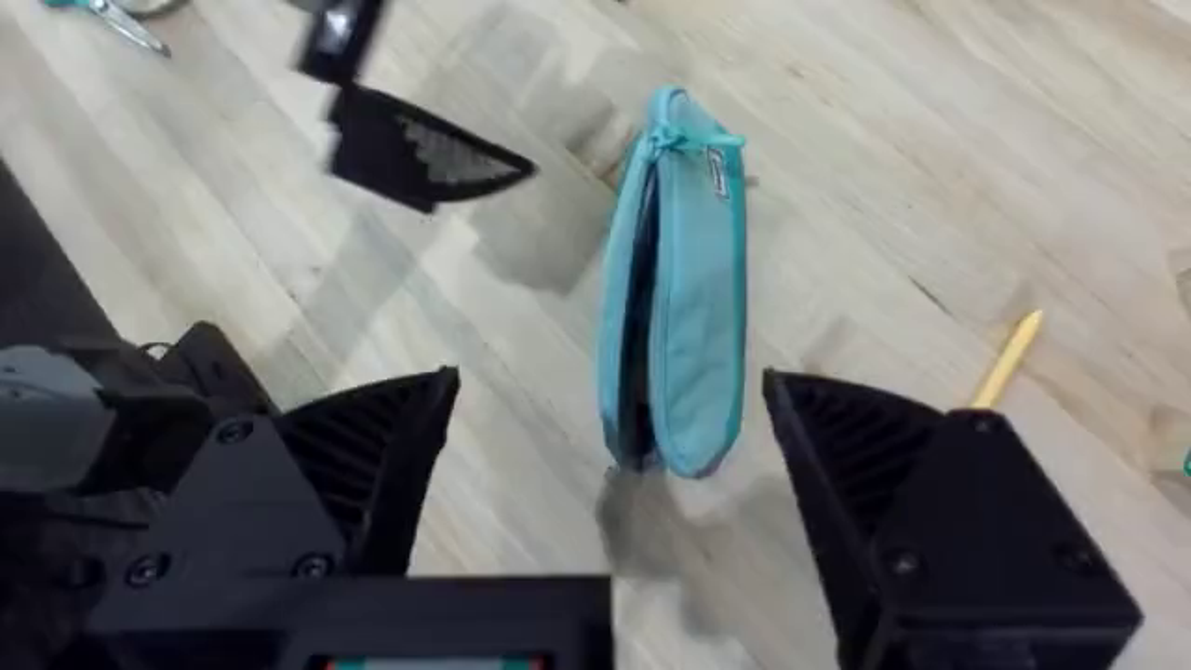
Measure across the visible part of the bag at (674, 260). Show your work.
Physical size: about 21.8 cm
Edges: (667, 465), (680, 90)
Size in the image = sqrt((680 - 667)^2 + (465 - 90)^2) = 375 px
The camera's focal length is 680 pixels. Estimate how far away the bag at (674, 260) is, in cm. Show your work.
Distance = focal length * physical size / size in the image = 680 * 21.8 / 375 = 39.5 cm
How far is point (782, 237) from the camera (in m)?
0.449
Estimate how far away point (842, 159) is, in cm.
45.0
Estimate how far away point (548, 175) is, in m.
0.495
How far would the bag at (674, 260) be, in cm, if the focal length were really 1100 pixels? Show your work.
Distance = focal length * physical size / size in the image = 1100 * 21.8 / 375 = 63.9 cm
